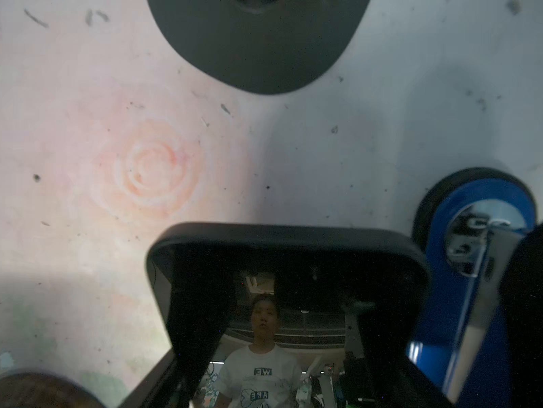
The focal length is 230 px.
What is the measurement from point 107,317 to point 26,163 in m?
0.077

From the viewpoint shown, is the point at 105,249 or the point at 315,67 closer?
the point at 315,67

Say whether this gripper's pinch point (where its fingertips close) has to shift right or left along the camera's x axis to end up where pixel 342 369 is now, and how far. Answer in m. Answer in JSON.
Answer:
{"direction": "right", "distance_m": 0.019}

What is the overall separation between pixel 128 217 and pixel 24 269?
0.065 metres

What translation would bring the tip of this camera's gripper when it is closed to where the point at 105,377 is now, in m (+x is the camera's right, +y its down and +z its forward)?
(-0.094, 0.036, 0.034)

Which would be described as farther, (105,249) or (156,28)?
(105,249)

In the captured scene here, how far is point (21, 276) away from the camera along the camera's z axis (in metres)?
0.120

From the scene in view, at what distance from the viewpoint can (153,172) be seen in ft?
0.336

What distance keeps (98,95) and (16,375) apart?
6.12 inches

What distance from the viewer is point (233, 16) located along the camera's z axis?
8.7 centimetres

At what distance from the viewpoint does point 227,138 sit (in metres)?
0.096

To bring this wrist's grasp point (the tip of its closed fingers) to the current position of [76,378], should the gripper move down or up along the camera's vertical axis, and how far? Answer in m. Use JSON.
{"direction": "down", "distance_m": 0.037}

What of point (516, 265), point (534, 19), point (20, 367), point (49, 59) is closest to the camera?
point (516, 265)

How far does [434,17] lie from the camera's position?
81 mm

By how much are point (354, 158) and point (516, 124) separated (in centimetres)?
5.9

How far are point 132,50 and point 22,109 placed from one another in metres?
0.056

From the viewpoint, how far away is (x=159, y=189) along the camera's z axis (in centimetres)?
10.4

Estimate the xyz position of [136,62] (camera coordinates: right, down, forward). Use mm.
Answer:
(-53, -52, 95)

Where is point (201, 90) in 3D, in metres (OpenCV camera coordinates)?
(-0.028, -0.042, 0.094)

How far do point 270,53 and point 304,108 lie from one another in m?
0.022

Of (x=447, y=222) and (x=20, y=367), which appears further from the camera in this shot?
(x=20, y=367)

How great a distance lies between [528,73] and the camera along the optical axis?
81 millimetres

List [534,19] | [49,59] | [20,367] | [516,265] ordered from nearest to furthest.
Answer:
[516,265], [534,19], [49,59], [20,367]

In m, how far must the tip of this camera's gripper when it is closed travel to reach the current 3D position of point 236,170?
0.069

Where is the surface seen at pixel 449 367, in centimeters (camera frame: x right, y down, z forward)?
(7.3, 6.2, 8.9)

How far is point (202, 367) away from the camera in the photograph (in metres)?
0.070

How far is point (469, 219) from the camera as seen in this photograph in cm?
8.2
